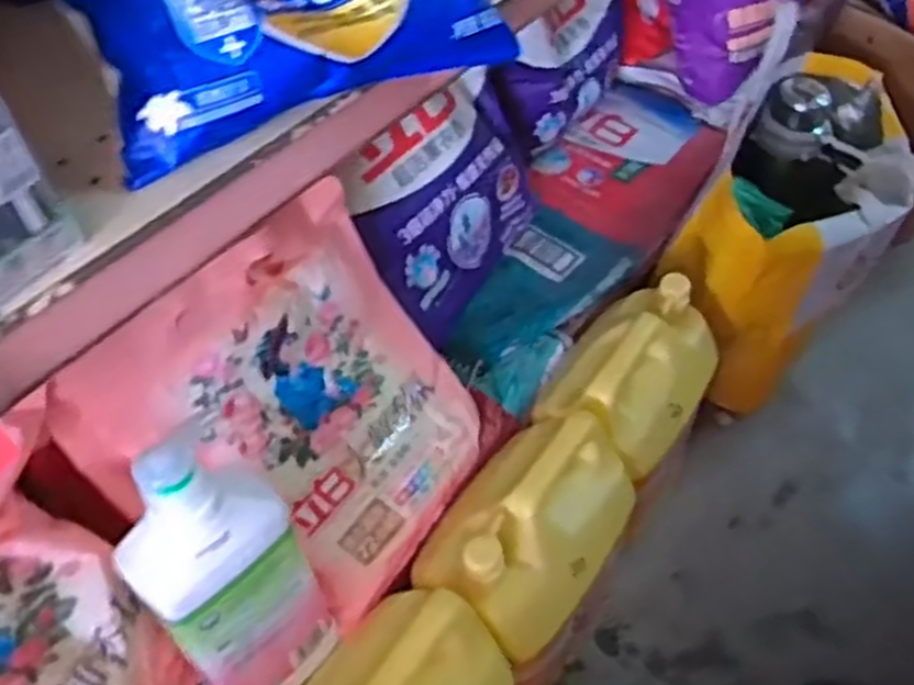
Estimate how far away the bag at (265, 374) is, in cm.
70.3
